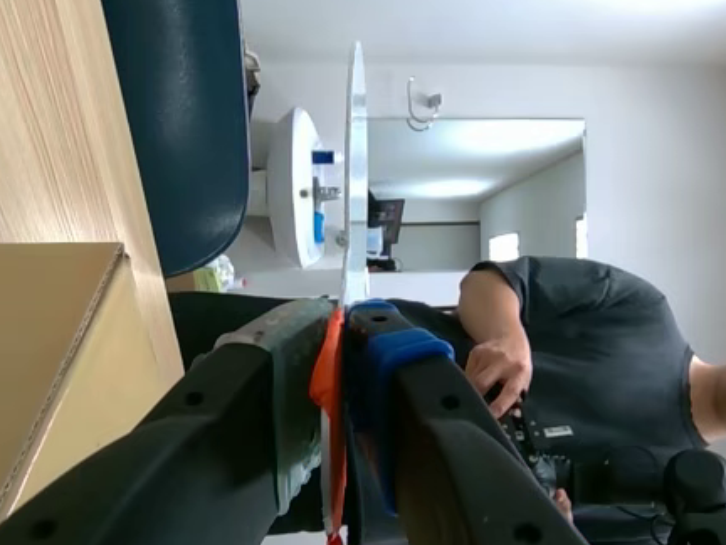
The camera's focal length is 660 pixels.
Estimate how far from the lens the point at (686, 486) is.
That's 0.915 metres.

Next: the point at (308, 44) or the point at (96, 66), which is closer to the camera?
It's the point at (96, 66).

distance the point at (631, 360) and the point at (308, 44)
I get 1.814 metres.

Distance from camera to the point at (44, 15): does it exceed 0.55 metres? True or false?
false

